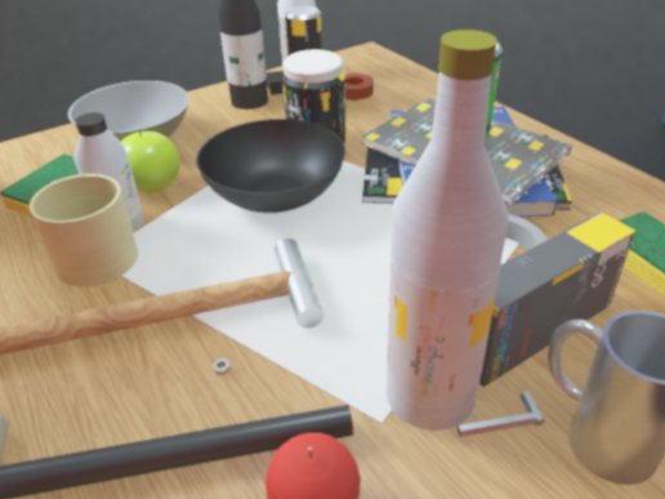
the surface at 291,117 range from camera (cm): 81.1
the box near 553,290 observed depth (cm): 50.5
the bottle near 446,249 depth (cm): 37.7
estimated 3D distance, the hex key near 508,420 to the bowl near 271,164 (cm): 45.5
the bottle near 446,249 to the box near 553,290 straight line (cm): 17.3
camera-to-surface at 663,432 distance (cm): 41.3
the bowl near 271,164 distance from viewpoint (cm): 80.1
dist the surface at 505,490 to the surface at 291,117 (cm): 53.4
